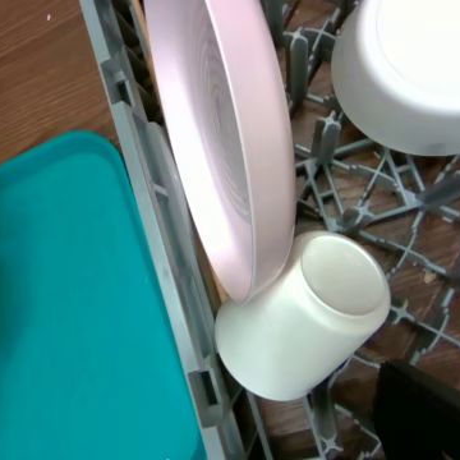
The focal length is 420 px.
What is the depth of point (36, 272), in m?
0.368
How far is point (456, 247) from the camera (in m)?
0.277
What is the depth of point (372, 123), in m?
0.243
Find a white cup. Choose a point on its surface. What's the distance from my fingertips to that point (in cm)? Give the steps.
Where the fingertips would meet: at (175, 380), depth ≈ 9.5 cm
White cup: at (289, 332), depth ≈ 19.6 cm
Ahead = object depth - fingertip depth = 19.6 - 9.5 = 10.1 cm
Right of the fingertips ≈ 5.4 cm
Down from the fingertips ≈ 1.5 cm
Distance = √(ahead² + right² + down²) = √(10.1² + 5.4² + 1.5²) = 11.6 cm
